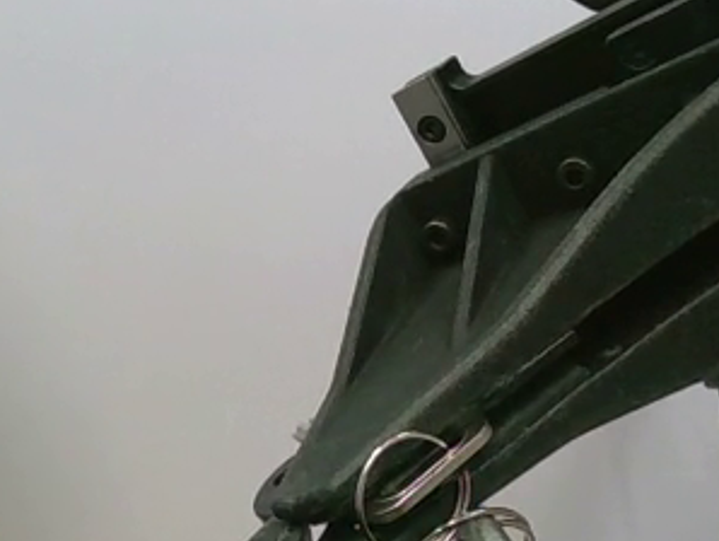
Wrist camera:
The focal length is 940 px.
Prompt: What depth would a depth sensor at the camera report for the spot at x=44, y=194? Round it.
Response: approximately 73 cm

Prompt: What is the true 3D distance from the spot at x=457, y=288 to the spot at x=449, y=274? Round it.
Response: approximately 1 cm

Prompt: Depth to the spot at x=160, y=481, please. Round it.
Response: approximately 77 cm

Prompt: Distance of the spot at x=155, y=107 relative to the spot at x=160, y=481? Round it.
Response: approximately 29 cm

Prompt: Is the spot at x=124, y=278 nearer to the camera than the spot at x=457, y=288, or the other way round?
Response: the spot at x=457, y=288

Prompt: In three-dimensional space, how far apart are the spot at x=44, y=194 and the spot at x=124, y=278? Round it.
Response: approximately 8 cm

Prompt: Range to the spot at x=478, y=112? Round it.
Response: approximately 19 cm

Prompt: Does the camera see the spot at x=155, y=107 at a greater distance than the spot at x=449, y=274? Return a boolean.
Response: true

